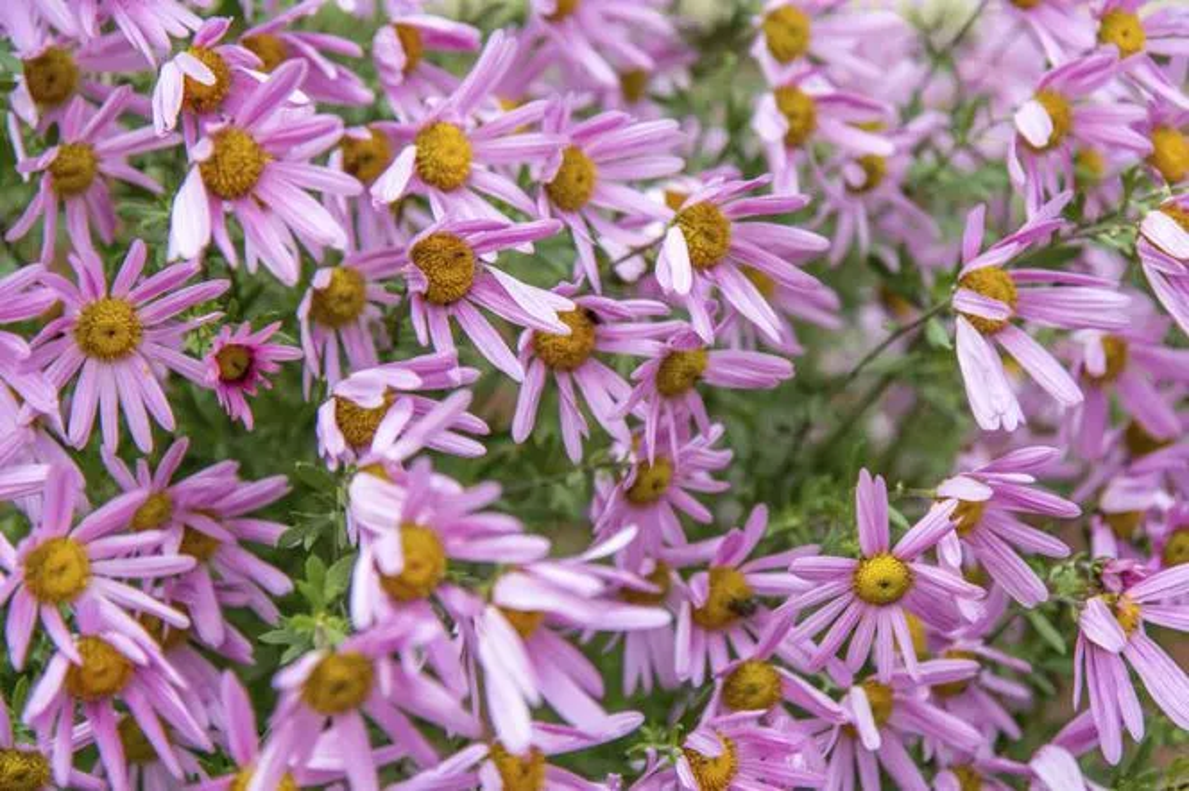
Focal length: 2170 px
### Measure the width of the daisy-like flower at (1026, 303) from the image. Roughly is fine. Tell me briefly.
roughly 6 cm

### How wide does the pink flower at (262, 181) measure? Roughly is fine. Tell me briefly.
roughly 5 cm

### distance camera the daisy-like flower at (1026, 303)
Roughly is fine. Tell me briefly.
Looks like 57 cm.

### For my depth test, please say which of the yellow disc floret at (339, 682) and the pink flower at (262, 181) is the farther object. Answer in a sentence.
The farther one is the pink flower.

